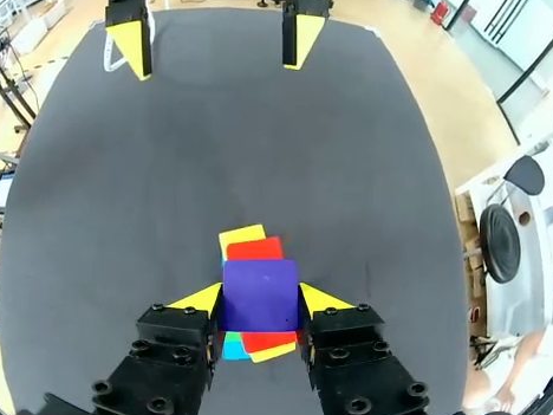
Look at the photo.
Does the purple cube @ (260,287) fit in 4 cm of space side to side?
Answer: yes
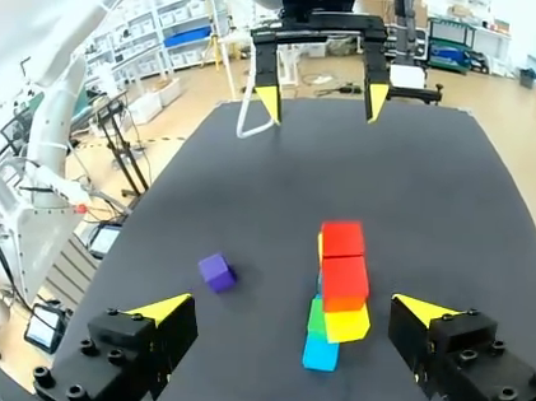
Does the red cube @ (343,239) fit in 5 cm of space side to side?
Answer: yes
